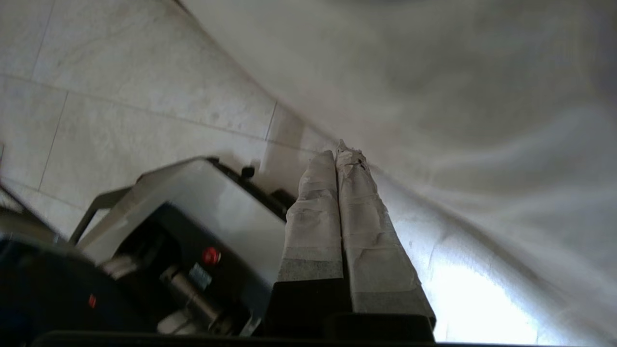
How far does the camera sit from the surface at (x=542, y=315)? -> 56.8 cm.
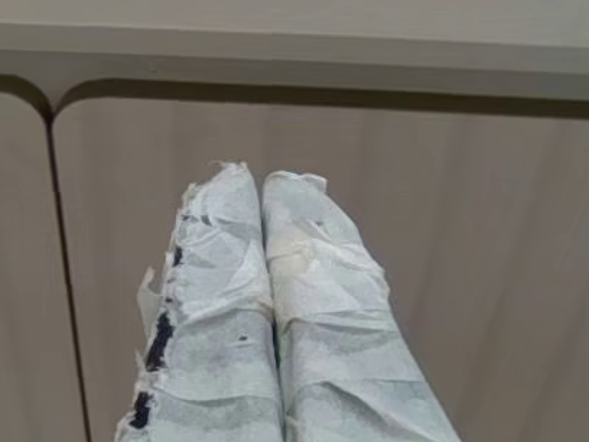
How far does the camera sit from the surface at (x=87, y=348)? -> 56.4 cm.
